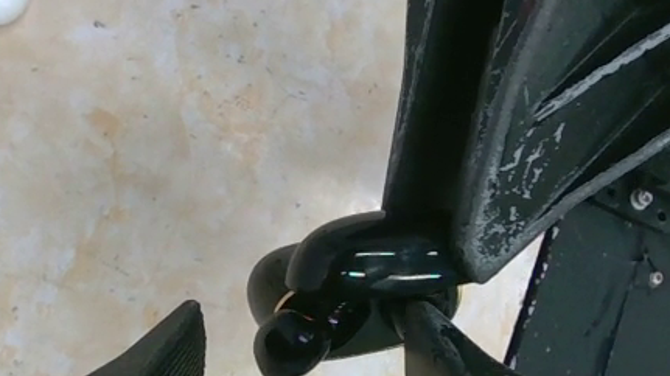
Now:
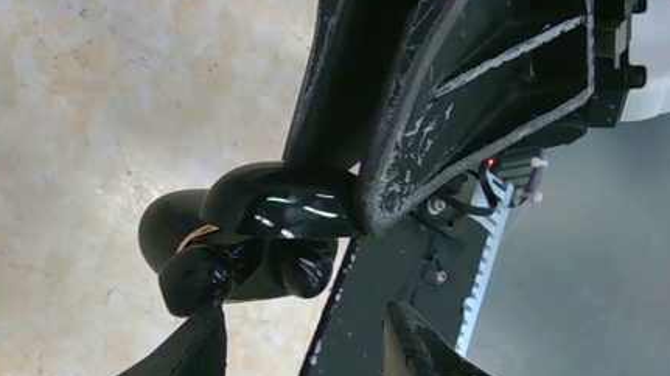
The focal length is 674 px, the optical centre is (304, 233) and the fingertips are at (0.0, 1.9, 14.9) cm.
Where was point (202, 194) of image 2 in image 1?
[291, 255]
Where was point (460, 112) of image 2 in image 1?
[578, 129]
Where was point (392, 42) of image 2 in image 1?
[479, 67]
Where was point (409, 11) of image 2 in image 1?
[492, 30]
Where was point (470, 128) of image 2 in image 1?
[595, 144]
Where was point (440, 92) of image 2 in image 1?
[542, 114]
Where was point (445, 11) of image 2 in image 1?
[529, 26]
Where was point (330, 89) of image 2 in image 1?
[425, 123]
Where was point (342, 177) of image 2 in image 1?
[440, 223]
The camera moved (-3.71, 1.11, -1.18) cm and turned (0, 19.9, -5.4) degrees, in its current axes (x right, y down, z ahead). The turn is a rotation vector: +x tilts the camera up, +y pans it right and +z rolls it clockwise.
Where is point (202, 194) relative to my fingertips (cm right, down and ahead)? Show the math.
Same point in image 1: (291, 255)
Lens distortion: small
With the camera's turn undone = (291, 255) rotated by (0, -19.9, 5.4) degrees = (43, 243)
Disparity in x = 43 - 202 = -159 px
Pixels from centre = 43 - 304 = -261 px
Depth = (focal length · move right - pixels from centre · move ahead) / disparity = (674 · (-3.71) - (-261) · (-1.18)) / (-159) = (-2500.54 - 307.98) / (-159) = -2808.52 / (-159) = 17.7 cm
Right of the camera = (x - centre x) · depth / focal length = (202 - 304) · 17.7 / 674 = -2.7 cm
Down from the camera = (y - centre y) · depth / focal length = (194 - 233) · 17.7 / 674 = -1.0 cm
From the fingertips = (right, down, depth) - fingertips = (-2.7, -1.0, 17.7) - (0.0, 1.9, 14.9) = (-2.7, -2.9, 2.8) cm
Between the fingers? no
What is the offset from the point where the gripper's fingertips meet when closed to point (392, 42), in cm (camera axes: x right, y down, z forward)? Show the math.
Same point in image 1: (479, 67)
Lens distortion: small
With the camera's turn undone = (479, 67) rotated by (0, -19.9, 5.4) degrees = (256, 78)
Disparity in x = 256 - 392 = -136 px
Pixels from centre = 256 - 304 = -48 px
Depth = (focal length · move right - pixels from centre · move ahead) / disparity = (674 · (-3.71) - (-48) · (-1.18)) / (-136) = (-2500.54 - 56.64) / (-136) = -2557.18 / (-136) = 18.8 cm
Right of the camera = (x - centre x) · depth / focal length = (392 - 304) · 18.8 / 674 = 2.5 cm
Down from the camera = (y - centre y) · depth / focal length = (42 - 233) · 18.8 / 674 = -5.3 cm
From the fingertips = (right, down, depth) - fingertips = (2.5, -5.3, 18.8) - (0.0, 1.9, 14.9) = (2.5, -7.2, 3.9) cm
Between the fingers? no
